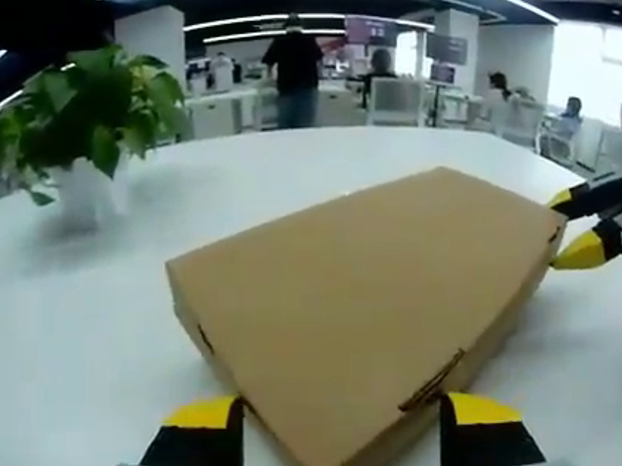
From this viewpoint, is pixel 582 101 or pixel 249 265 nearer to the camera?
pixel 249 265

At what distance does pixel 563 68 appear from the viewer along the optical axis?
337.2 cm

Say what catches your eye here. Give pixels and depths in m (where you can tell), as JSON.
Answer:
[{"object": "white round table", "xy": [51, 354]}, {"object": "cardboard shoe box", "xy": [369, 315], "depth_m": 0.128}]

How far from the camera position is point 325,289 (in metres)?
0.142

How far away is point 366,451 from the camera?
85mm

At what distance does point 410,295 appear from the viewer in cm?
13.8

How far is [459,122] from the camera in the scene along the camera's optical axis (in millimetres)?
3929

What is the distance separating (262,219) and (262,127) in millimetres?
2714

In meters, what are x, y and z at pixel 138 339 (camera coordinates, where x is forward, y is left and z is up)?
(0.240, 0.159, -0.091)

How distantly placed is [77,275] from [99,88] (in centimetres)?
26.1

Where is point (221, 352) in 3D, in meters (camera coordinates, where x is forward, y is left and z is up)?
(0.114, 0.036, -0.046)

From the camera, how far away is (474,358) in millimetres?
127

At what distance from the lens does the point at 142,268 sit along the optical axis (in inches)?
13.30

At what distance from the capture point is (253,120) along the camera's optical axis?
3049 mm

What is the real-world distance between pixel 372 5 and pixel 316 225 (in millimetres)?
6756

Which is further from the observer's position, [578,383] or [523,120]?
[523,120]

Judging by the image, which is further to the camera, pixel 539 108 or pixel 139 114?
pixel 539 108

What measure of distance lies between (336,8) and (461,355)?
6871mm
